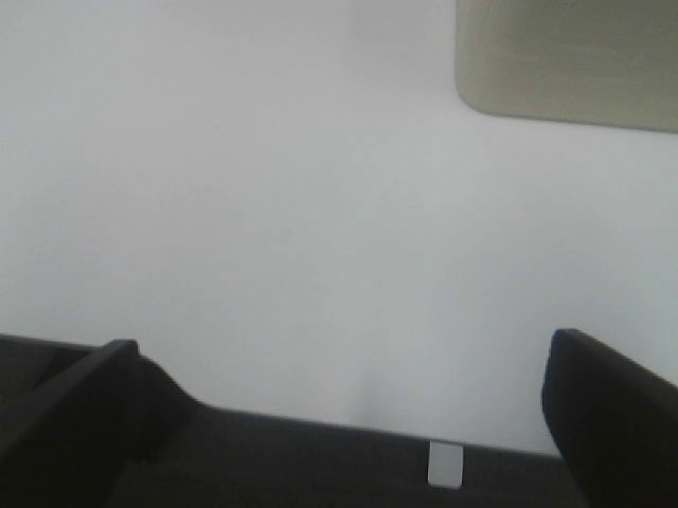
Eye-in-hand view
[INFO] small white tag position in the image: x=445, y=464
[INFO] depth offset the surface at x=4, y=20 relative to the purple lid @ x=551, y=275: no purple lid in view
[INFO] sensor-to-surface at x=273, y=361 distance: 32.3 centimeters
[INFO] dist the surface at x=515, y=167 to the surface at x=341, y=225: 13.4 centimeters
